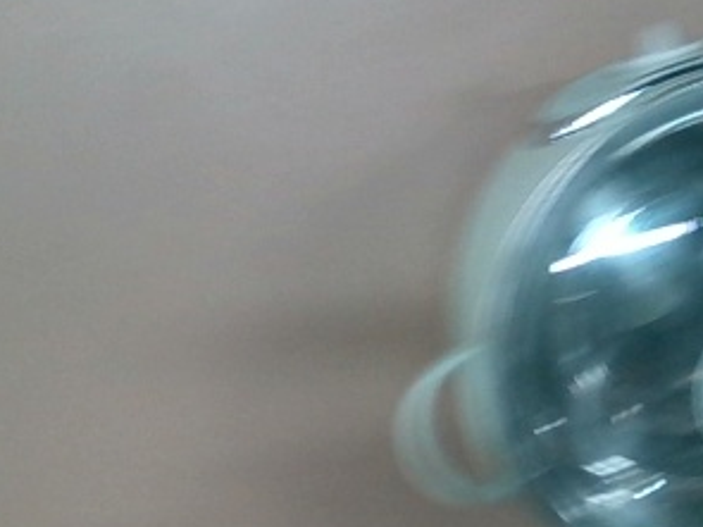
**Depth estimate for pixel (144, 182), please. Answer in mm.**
around 503 millimetres

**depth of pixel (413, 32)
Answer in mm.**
around 489 millimetres

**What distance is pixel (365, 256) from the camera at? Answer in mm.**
around 510 millimetres

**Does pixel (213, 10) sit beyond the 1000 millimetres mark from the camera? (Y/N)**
N

